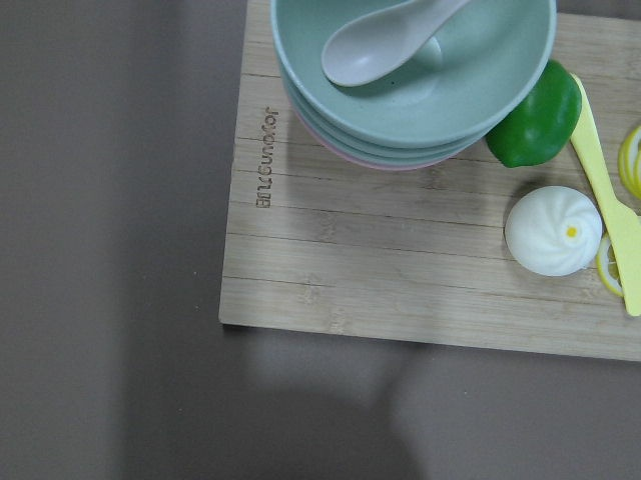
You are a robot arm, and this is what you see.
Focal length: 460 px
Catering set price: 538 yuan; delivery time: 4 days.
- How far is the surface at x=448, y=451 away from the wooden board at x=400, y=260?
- Close to 147 mm.
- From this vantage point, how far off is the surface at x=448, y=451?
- Maybe 340 mm.
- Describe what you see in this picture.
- A wooden board on a dark grey surface holds stacked bowls with a spoon, a toy-like green pepper, a white bun-shaped item and a yellow utensil.
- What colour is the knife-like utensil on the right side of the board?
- Pale yellow
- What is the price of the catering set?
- The catering set costs 538 yuan.
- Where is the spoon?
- The spoon is in the top bowl of the stack.
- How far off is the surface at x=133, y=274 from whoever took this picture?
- It's about 341 mm away.
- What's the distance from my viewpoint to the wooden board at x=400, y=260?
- 324 mm or so.
